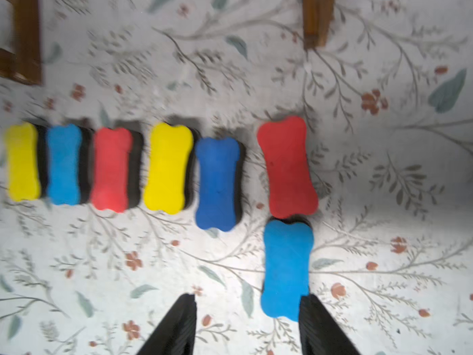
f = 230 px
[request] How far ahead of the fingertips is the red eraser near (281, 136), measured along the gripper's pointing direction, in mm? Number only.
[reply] 105
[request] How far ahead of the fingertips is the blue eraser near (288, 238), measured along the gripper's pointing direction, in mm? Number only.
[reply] 75
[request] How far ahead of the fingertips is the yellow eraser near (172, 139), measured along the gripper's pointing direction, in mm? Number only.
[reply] 122
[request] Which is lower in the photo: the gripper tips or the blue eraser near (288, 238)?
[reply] The gripper tips
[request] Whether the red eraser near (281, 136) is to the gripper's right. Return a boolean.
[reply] True
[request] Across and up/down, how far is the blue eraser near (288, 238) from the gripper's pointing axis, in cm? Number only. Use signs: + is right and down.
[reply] [+2.9, +3.1]
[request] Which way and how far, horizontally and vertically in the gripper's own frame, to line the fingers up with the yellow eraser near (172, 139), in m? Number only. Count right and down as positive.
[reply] [-0.066, -0.027]
